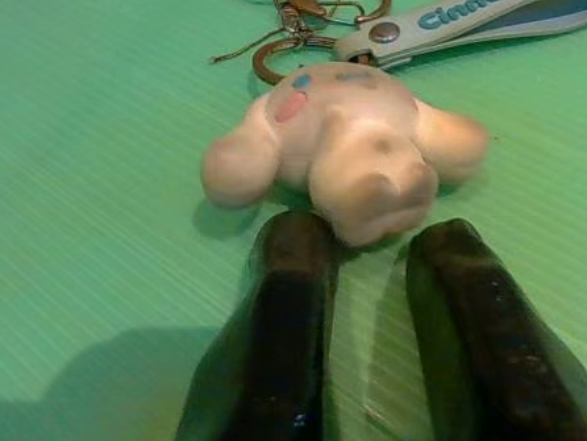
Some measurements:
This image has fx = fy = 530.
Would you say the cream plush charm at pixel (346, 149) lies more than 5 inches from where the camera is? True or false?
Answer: false
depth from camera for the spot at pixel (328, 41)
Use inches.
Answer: 5.6
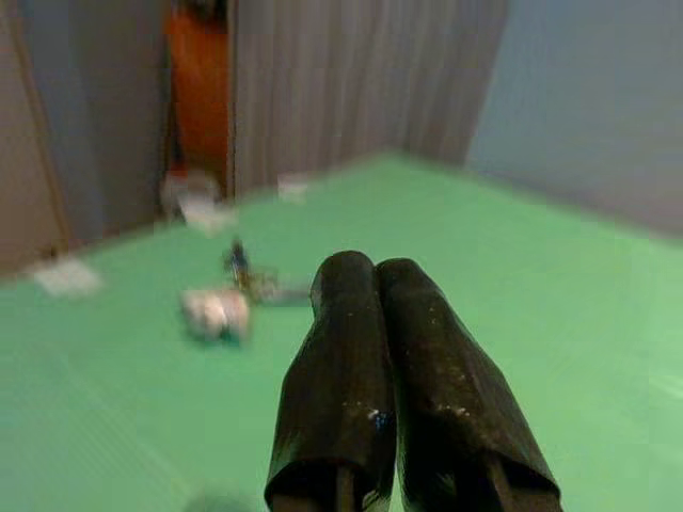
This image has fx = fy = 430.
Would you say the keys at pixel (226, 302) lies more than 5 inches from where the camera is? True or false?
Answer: true
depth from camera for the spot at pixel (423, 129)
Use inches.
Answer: 31.8
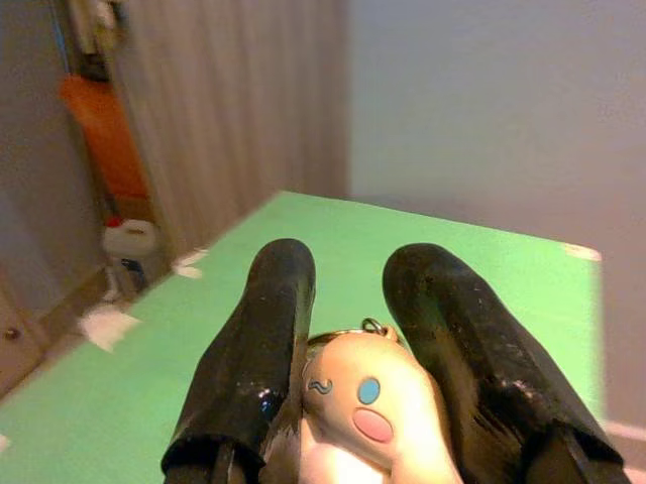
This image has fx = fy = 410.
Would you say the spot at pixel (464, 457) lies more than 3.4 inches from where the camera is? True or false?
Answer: false
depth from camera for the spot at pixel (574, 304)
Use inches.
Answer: 15.8
